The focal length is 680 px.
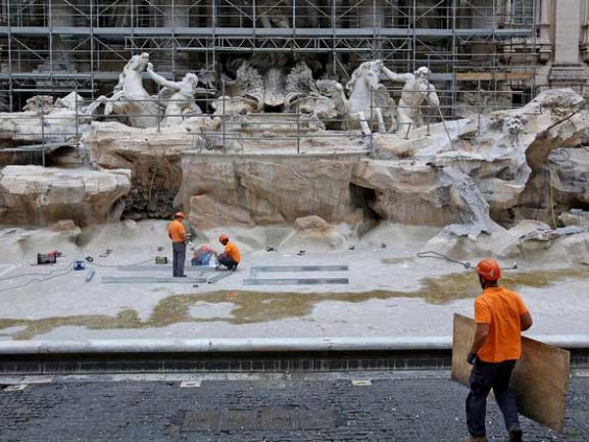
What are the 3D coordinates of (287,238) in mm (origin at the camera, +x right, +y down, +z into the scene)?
(-146, 369, 14246)

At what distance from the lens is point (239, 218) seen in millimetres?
14662

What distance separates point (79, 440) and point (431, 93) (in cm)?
1339

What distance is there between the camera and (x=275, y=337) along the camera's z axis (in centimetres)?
731

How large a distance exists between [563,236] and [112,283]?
802 centimetres

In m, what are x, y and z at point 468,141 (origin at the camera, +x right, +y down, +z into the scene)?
(3.83, -1.74, 15.14)

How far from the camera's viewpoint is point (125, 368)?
22.8ft

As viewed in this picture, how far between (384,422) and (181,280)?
563 centimetres

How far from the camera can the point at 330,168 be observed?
47.0ft

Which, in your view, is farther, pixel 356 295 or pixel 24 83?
pixel 24 83

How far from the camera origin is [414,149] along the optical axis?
594 inches

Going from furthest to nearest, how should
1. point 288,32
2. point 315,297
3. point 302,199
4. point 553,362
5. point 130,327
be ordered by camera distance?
point 288,32 → point 302,199 → point 315,297 → point 130,327 → point 553,362

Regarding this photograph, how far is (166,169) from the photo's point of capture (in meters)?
15.2

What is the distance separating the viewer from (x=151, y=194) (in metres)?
15.7

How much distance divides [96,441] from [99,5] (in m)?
18.0

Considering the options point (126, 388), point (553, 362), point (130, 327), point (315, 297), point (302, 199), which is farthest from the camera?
point (302, 199)

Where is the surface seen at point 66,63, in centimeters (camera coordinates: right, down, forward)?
(-705, -487, 2080)

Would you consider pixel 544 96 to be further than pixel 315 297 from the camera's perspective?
Yes

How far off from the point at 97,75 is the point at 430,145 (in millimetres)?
10445

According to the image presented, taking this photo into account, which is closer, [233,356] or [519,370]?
[519,370]

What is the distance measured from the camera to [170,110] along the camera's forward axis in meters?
16.8

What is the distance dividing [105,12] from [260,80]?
610cm

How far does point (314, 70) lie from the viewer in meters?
21.8
